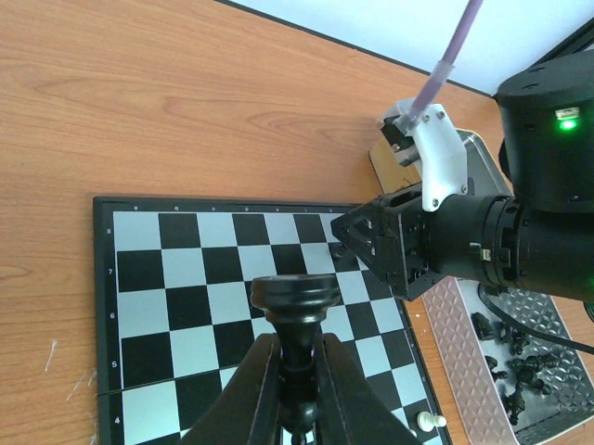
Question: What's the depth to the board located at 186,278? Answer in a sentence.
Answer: In this image, the depth of the board located at 186,278 is roughly 280 millimetres.

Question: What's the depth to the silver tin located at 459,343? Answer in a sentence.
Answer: In this image, the depth of the silver tin located at 459,343 is roughly 366 millimetres.

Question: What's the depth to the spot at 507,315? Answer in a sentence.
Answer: In this image, the depth of the spot at 507,315 is roughly 444 millimetres.

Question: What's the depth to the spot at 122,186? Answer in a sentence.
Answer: In this image, the depth of the spot at 122,186 is roughly 305 millimetres.

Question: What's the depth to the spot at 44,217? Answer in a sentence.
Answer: In this image, the depth of the spot at 44,217 is roughly 266 millimetres.

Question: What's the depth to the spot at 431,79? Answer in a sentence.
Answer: In this image, the depth of the spot at 431,79 is roughly 223 millimetres.

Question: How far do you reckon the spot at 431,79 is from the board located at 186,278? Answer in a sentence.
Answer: Going straight from the spot at 431,79 to the board located at 186,278 covers 221 millimetres.

